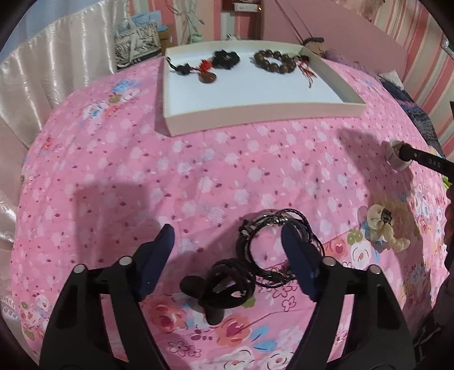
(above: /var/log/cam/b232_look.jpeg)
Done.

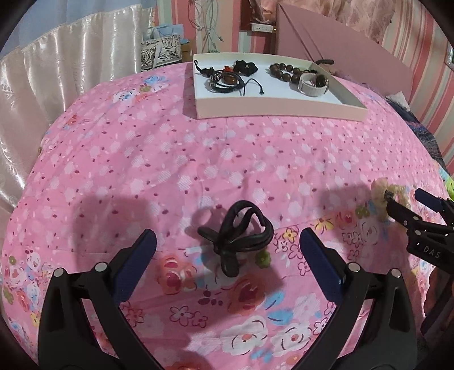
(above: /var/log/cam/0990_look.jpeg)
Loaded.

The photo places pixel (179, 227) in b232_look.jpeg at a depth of 15.5 cm.
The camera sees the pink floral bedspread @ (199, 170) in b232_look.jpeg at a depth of 18.3 cm.
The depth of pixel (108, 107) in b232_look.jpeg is 22.0 cm.
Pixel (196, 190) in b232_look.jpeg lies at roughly 17.2 cm from the camera.
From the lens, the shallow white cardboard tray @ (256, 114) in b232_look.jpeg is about 20.2 cm away.
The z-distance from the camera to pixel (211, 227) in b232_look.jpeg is 15.6 cm.
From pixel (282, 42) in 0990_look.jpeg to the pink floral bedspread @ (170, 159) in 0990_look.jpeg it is 117.4 cm.
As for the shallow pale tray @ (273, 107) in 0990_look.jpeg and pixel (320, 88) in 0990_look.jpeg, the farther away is pixel (320, 88) in 0990_look.jpeg.
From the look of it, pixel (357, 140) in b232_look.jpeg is 21.8 cm from the camera.
